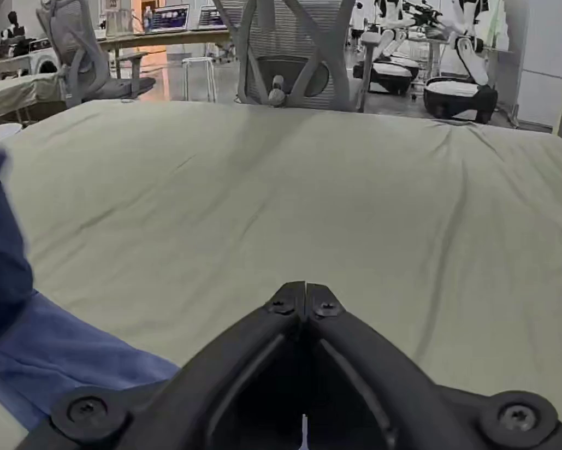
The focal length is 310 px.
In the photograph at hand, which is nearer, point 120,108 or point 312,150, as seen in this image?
point 312,150

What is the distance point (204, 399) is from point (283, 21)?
0.997 metres

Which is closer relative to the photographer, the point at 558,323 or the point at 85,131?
the point at 558,323

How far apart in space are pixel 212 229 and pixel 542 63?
3192 mm

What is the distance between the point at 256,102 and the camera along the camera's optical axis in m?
1.123

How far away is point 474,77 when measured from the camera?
228.3 centimetres

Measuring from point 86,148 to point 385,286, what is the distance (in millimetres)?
789

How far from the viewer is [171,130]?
82.9cm

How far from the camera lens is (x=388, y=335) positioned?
1.001 ft

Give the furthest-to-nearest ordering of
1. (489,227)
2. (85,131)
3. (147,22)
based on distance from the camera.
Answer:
(147,22) > (85,131) > (489,227)

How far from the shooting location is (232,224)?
1.546 ft

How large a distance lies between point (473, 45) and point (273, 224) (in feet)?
9.499

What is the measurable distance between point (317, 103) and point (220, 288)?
90.0 centimetres

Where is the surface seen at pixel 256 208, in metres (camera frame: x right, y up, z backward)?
(-0.039, 0.026, -0.509)

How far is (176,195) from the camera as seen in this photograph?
53.9cm

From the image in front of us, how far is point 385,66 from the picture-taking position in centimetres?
323.8

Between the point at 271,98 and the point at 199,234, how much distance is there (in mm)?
729

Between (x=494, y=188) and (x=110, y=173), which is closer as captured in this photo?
(x=494, y=188)

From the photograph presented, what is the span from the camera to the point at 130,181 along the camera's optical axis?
57.8cm

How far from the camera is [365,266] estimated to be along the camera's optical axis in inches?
15.45

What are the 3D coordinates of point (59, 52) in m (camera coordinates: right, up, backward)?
(-1.337, 0.897, -1.328)

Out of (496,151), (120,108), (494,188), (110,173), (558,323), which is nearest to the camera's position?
(558,323)

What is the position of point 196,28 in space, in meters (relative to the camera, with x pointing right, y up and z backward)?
(-0.606, 1.283, -1.757)
